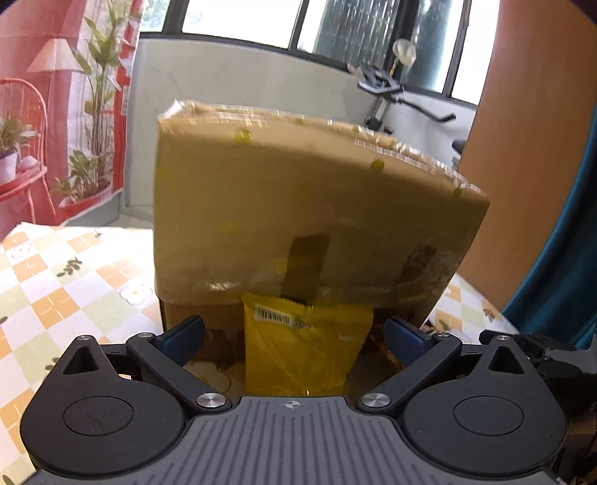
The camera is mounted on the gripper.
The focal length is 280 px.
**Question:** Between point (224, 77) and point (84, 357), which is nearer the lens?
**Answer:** point (84, 357)

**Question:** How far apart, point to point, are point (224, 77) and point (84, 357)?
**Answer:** 1579mm

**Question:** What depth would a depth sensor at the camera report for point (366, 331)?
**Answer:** 231mm

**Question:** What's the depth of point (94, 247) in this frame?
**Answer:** 350mm

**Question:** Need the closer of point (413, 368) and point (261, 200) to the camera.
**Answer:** point (413, 368)

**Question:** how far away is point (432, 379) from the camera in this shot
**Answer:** 72mm

